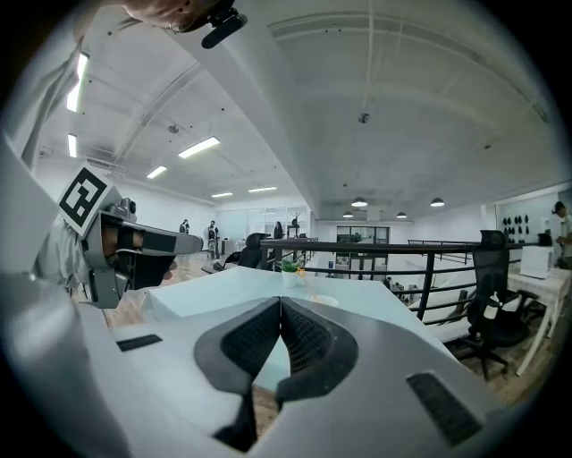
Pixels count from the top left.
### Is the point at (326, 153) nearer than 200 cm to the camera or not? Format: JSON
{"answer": false}

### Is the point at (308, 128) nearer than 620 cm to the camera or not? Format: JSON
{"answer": true}

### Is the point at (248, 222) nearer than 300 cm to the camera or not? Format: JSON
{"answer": false}

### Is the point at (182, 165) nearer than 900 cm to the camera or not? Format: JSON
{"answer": true}

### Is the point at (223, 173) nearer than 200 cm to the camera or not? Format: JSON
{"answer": false}

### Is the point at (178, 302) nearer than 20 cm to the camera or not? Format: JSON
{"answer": false}

